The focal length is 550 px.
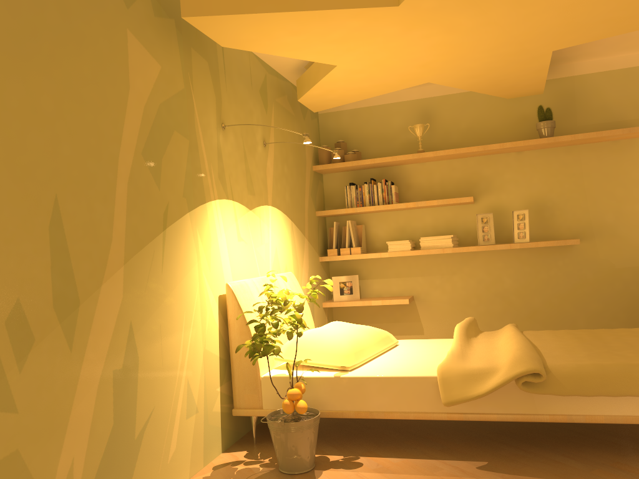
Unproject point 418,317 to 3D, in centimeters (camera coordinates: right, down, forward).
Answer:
(87, 69, 487)

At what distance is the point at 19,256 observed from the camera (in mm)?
1767

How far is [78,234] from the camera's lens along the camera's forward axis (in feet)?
6.65

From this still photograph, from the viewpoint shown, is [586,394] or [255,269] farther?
[255,269]

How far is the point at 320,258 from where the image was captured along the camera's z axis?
15.8ft

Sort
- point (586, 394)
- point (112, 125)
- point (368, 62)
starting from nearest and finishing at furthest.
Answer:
point (112, 125) → point (586, 394) → point (368, 62)

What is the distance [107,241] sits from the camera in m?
2.17

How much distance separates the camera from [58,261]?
1.92 m

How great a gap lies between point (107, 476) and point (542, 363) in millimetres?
1898

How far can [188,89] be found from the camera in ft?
9.42

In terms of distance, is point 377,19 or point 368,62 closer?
point 377,19

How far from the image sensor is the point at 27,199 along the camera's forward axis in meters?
1.81

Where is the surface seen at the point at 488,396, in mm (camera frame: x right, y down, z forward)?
(798, 739, 2606)

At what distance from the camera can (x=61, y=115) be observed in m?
1.99

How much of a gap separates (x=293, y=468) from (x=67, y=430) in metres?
1.08

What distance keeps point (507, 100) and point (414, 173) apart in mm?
969

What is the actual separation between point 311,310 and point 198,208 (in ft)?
6.21

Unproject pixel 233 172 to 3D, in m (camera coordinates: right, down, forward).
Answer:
(-0.51, -0.40, 3.32)

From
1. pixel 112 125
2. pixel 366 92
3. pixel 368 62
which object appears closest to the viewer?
pixel 112 125

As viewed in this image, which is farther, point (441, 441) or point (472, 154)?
point (472, 154)

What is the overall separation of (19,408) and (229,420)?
146 cm

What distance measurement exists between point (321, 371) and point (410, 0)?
1.90 metres

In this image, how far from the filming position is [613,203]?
174 inches
